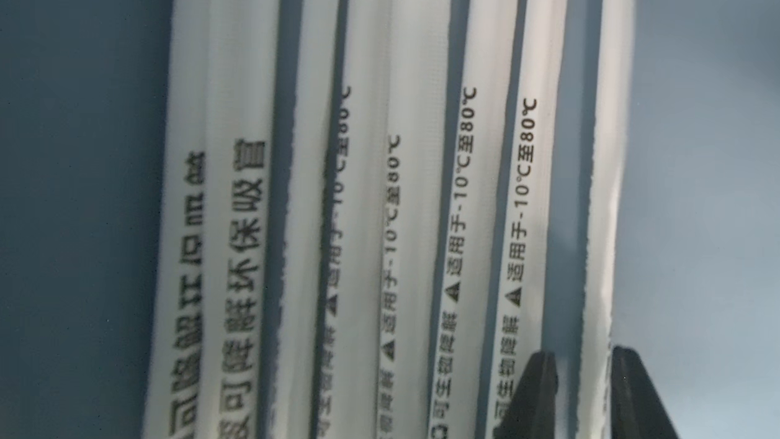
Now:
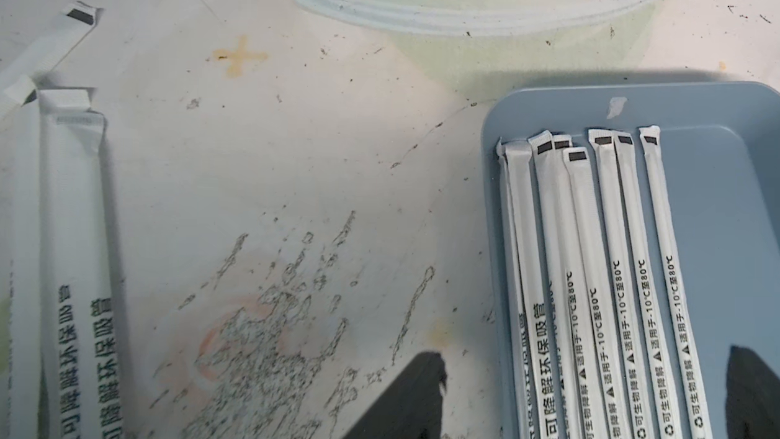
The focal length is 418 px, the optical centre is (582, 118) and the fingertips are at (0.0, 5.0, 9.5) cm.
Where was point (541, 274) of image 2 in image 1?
[272, 74]
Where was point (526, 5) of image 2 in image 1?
out of view
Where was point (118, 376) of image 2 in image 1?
out of view
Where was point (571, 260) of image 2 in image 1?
[356, 60]
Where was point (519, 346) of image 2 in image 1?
[178, 221]
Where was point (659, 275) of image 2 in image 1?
[572, 143]
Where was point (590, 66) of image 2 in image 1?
out of view
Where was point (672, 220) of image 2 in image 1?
[633, 44]
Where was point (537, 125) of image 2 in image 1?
out of view
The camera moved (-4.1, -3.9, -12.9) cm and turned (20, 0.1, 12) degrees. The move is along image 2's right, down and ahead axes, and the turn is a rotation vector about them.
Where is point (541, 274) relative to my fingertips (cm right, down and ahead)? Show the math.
Match in image 1: (272, 74)
Lens distortion: small
Corrected for the turn = (272, 74) rotated by (-20, -0.1, -12) degrees = (268, 292)
Disparity in x = 268 - 541 = -273 px
Pixels from centre = 268 - 582 = -314 px
Depth = (focal length · move right - pixels from centre · move ahead) / disparity = (418 · (-4.1) - (-314) · (-12.9)) / (-273) = (-1713.8 - 4050.6) / (-273) = -5764.4 / (-273) = 21.1 cm
Right of the camera ≈ -2.1 cm
Down from the camera ≈ 7.3 cm
Offset = (right, down, depth) - fingertips = (-2.1, 7.3, 21.1) - (0.0, 5.0, 9.5) = (-2.1, 2.3, 11.6) cm
Would closing now pinch that exact spot? no
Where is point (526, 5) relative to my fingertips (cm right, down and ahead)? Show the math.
Match in image 1: out of view, so can't triangulate
Depth ≈ 27.7 cm
Right of the camera ≈ -3.7 cm
Down from the camera ≈ -7.0 cm
Offset = (right, down, depth) - fingertips = (-3.7, -7.0, 27.7) - (0.0, 5.0, 9.5) = (-3.7, -12.0, 18.2) cm
Would closing now pinch that exact spot? no
